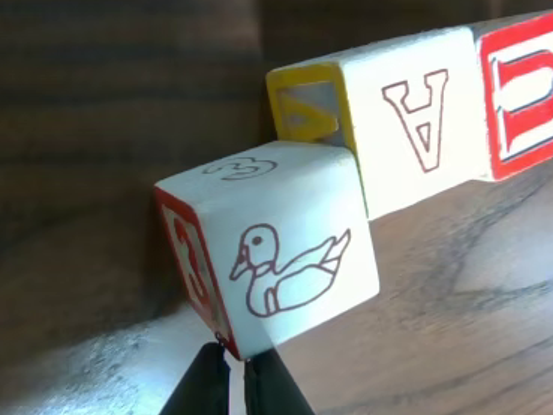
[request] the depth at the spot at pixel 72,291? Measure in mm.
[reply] 96 mm
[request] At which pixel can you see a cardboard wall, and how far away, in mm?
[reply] I don't see any cardboard wall in this image.
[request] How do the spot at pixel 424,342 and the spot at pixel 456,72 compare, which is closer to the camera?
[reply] the spot at pixel 456,72
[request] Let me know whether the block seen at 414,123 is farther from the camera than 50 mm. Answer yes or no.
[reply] yes
